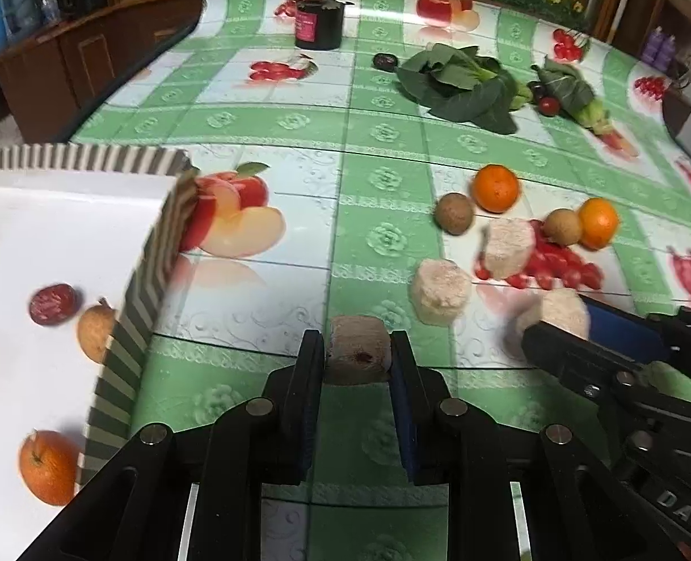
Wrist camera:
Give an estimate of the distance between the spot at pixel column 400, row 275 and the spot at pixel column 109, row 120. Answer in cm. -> ~28.0 cm
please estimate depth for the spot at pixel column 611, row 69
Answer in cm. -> The camera is 35.4 cm from the spot at pixel column 611, row 69.
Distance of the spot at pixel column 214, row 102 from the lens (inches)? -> 9.9 in.
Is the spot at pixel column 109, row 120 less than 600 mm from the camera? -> Yes
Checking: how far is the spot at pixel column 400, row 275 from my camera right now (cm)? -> Maybe 17.1 cm.
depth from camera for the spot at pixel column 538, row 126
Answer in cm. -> I'd estimate 27.9 cm.
